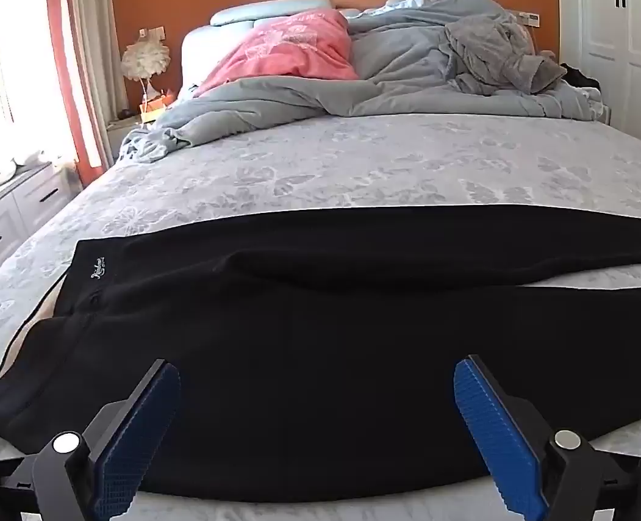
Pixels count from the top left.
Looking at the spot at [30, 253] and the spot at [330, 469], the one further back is the spot at [30, 253].
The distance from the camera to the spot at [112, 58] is 72 inches.
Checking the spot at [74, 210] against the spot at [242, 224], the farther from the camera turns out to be the spot at [74, 210].
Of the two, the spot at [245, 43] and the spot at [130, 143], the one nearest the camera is the spot at [130, 143].
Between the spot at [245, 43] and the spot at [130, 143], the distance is 25 inches.
